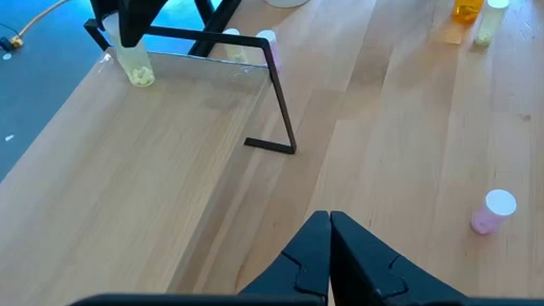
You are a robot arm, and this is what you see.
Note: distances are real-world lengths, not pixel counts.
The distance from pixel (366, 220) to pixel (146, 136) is 24.6 cm.
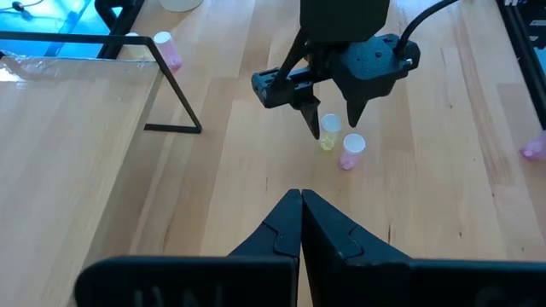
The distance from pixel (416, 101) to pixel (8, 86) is 53.5 cm.
